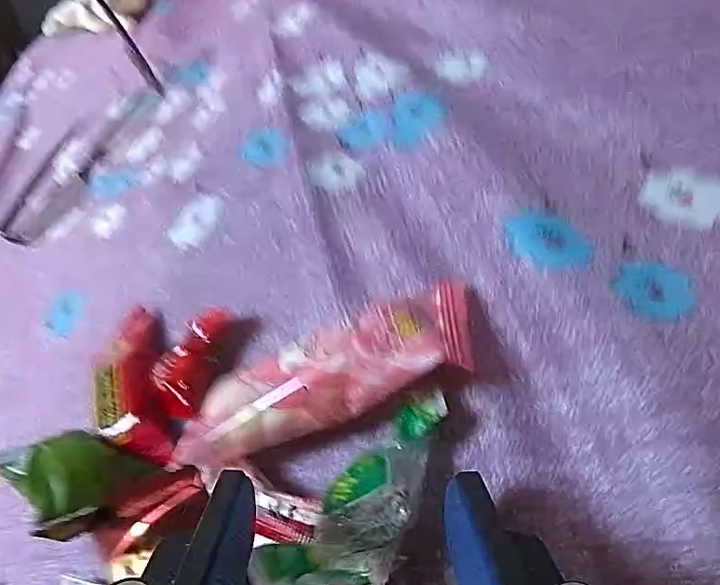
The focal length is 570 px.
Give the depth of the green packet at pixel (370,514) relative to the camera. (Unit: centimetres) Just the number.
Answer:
13.1
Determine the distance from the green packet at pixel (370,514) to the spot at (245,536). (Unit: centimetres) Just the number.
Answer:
3.7
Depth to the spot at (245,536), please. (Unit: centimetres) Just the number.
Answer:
10.4
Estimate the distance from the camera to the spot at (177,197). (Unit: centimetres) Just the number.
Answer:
25.3
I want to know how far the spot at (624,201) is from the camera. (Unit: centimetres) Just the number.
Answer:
15.8
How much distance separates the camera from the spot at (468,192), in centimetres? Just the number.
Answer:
18.0
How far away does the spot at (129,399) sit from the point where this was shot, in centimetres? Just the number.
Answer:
18.4
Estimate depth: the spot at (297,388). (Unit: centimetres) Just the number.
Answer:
14.9
